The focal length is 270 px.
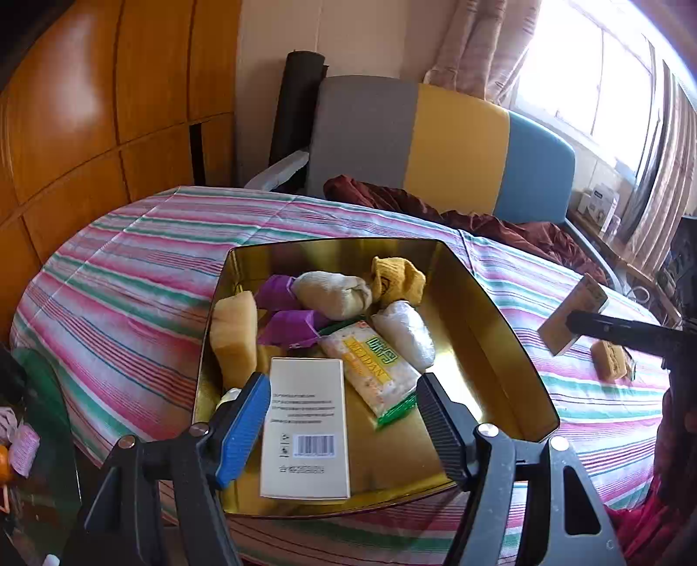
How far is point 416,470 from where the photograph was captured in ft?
0.577

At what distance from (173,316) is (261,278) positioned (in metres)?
0.120

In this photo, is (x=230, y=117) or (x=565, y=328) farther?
(x=230, y=117)

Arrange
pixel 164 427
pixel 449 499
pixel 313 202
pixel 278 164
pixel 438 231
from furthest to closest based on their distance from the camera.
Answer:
1. pixel 278 164
2. pixel 313 202
3. pixel 438 231
4. pixel 164 427
5. pixel 449 499

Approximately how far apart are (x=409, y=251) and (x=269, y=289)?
0.184 meters

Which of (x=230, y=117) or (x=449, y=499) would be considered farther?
(x=230, y=117)

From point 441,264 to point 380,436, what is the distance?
0.232 metres

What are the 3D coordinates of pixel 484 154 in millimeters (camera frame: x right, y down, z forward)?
(529, -556, 784)

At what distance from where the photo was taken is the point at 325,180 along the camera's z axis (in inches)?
37.78

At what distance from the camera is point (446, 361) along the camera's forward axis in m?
0.257

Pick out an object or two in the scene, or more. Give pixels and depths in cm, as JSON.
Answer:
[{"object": "sponge", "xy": [233, 331], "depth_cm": 19.6}, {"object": "snack packet", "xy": [374, 370], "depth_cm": 21.5}, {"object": "gold-lined box", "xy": [492, 331], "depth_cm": 25.0}, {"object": "white carton", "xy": [305, 426], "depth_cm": 14.6}]

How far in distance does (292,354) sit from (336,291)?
2.86 inches

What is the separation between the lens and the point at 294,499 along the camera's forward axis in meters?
0.113

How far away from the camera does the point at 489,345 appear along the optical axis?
0.833ft

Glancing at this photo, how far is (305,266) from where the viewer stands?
0.329 m

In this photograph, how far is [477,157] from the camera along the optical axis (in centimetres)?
79.7

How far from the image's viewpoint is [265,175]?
67.9 centimetres

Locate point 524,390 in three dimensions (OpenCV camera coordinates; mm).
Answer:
(169, 80, 198)
